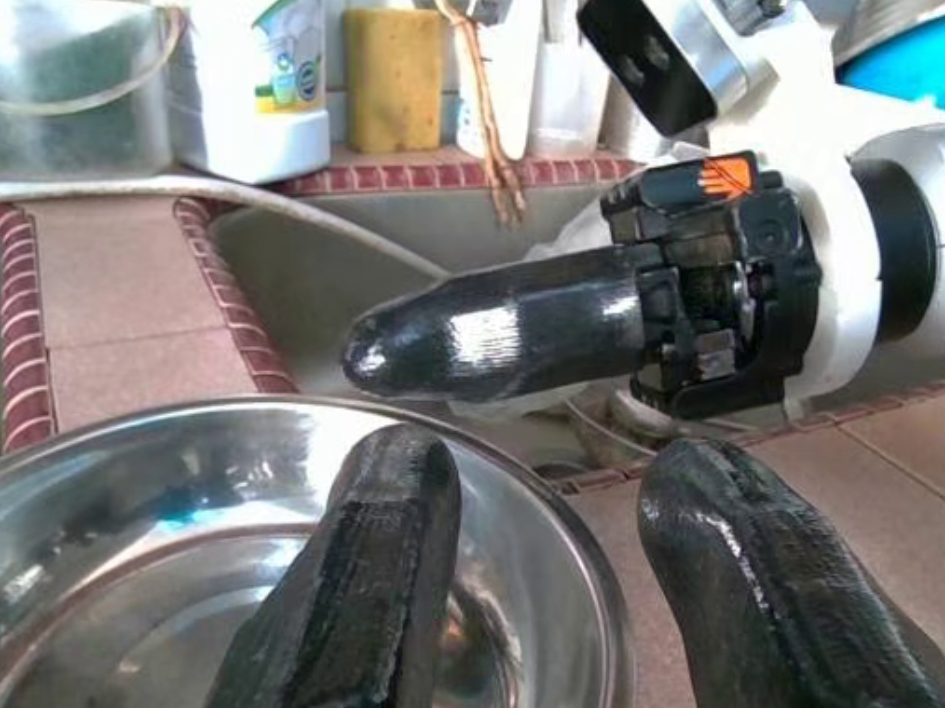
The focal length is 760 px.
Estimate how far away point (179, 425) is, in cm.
17.9
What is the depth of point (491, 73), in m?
0.510
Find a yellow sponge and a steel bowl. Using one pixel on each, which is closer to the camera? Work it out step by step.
Yellow sponge: pixel (394, 45), depth ≈ 49.6 cm
Steel bowl: pixel (75, 587), depth ≈ 16.2 cm
Compare the depths: 16.2 < 49.6
Closer: steel bowl
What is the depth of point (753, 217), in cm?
16.3
